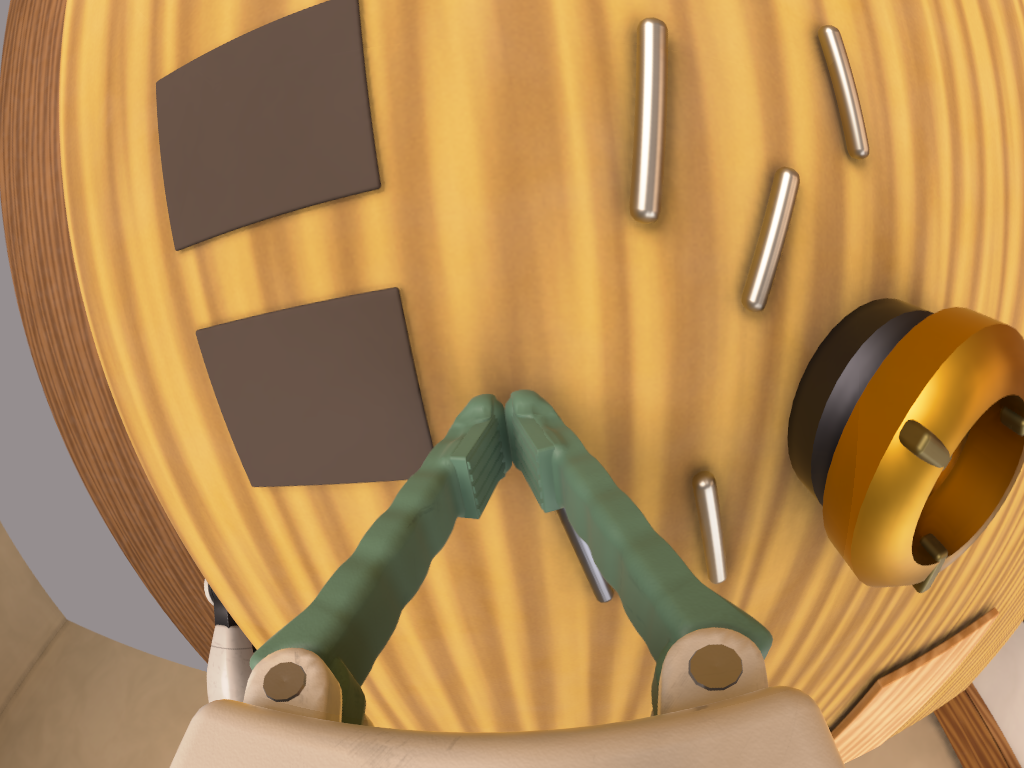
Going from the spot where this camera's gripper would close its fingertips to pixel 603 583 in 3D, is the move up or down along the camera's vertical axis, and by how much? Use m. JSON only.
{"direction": "down", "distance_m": 0.091}

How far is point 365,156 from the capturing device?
0.15m

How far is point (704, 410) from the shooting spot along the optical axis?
7.50 inches

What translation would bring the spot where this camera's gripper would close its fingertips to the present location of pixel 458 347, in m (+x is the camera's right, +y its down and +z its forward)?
(-0.021, -0.032, 0.005)

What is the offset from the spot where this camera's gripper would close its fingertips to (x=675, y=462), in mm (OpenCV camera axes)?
(80, 21, 25)

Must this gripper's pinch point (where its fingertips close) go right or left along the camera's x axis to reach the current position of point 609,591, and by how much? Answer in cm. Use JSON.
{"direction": "right", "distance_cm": 5.5}

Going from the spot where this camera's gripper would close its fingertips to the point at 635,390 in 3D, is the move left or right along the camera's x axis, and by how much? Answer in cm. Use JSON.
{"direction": "right", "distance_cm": 5.5}

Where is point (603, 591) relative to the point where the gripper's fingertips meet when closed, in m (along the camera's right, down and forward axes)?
(0.051, 0.097, 0.045)

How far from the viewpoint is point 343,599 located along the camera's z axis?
0.280ft

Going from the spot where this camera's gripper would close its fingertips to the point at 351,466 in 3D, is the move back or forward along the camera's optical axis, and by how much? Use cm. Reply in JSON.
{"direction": "forward", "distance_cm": 2.5}

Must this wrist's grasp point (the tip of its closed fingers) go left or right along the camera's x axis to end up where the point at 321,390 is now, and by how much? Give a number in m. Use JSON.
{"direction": "left", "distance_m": 0.084}

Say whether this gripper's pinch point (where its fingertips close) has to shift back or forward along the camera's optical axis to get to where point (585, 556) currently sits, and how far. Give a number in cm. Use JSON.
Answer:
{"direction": "forward", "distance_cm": 3.4}

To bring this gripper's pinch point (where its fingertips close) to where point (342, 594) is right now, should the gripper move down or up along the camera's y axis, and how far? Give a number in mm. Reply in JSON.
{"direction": "down", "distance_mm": 30}

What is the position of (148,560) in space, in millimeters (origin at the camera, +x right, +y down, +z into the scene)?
(-1731, 840, 1483)

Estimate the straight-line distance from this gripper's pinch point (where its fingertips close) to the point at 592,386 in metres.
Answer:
0.04

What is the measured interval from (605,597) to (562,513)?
69 mm

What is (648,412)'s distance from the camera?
0.627ft

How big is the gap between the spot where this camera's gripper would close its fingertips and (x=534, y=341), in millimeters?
36
